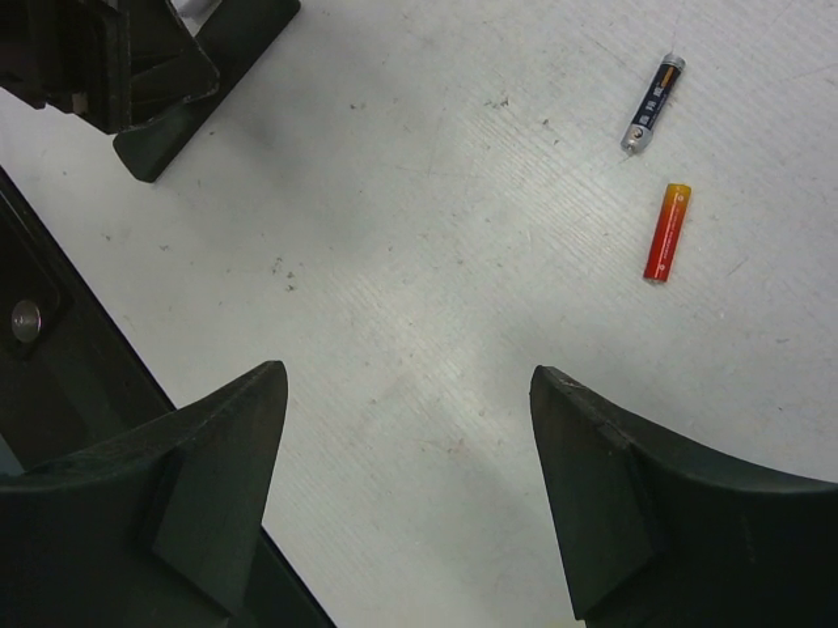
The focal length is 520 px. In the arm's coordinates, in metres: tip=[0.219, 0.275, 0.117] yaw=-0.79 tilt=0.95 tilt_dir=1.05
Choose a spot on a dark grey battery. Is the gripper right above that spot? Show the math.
Dark grey battery: pixel (638, 136)
Going straight down, the gripper lands at: (489, 357)
Offset right in the picture ≈ 0.069 m
Offset up in the picture ≈ 0.101 m
Picture right, in the arm's axes = (cos(yaw), sin(yaw)) = (cos(-0.79), sin(-0.79)) = (0.704, -0.710)
Picture up, in the arm's axes = (-sin(yaw), cos(yaw)) = (0.710, 0.704)
Move = offset right × picture right + offset up × picture up = 0.069 × (0.704, -0.710) + 0.101 × (0.710, 0.704) = (0.120, 0.022) m
Goal = tip + move = (0.219, 0.275) + (0.120, 0.022) = (0.339, 0.297) m
Length of the move = √(0.120² + 0.022²) = 0.122 m
Lined up (within 0.02 m)? 0.122 ≥ 0.02, so no
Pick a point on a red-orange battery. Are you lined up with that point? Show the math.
Red-orange battery: pixel (676, 199)
Going straight down, the gripper lands at: (489, 357)
Offset right in the picture ≈ 0.085 m
Offset up in the picture ≈ 0.071 m
Picture right, in the arm's axes = (cos(yaw), sin(yaw)) = (cos(-0.79), sin(-0.79)) = (0.704, -0.710)
Picture up, in the arm's axes = (-sin(yaw), cos(yaw)) = (0.710, 0.704)
Move = offset right × picture right + offset up × picture up = 0.085 × (0.704, -0.710) + 0.071 × (0.710, 0.704) = (0.110, -0.010) m
Goal = tip + move = (0.219, 0.275) + (0.110, -0.010) = (0.329, 0.265) m
Length of the move = √(0.110² + (-0.010)²) = 0.110 m
Lined up (within 0.02 m)? 0.110 ≥ 0.02, so no
